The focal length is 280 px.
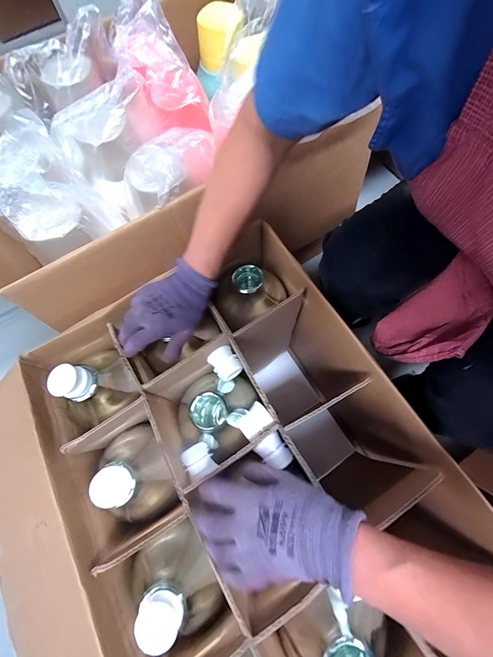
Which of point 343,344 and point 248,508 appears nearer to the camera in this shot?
point 248,508

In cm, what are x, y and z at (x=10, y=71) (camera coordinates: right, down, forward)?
(-44.6, -48.5, 53.2)

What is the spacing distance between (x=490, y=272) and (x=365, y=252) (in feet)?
0.41

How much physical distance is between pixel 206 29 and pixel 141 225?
52.6 cm

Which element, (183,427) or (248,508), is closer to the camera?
(248,508)

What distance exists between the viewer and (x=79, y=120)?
0.48 metres

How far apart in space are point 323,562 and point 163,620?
0.648 ft

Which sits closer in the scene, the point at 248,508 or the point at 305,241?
the point at 248,508

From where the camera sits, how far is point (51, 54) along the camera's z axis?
0.52 metres

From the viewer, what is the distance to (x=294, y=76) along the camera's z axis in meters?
0.26

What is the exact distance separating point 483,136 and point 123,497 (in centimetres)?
48.7

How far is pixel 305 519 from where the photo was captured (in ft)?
0.81

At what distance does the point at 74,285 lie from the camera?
41.1 centimetres

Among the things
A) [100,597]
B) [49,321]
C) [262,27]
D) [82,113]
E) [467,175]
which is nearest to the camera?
[467,175]

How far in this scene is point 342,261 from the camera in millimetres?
367

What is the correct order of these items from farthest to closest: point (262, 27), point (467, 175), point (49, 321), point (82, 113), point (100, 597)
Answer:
point (262, 27)
point (82, 113)
point (49, 321)
point (100, 597)
point (467, 175)

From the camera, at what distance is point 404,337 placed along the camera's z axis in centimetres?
43.0

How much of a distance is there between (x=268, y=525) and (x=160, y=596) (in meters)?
0.17

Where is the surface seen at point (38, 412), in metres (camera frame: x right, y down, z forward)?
(-0.293, 0.118, 0.397)

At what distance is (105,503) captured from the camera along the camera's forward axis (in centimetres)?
32.3

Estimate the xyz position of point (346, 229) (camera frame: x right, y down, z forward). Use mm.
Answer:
(130, -130, 369)

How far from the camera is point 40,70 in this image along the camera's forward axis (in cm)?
52.4
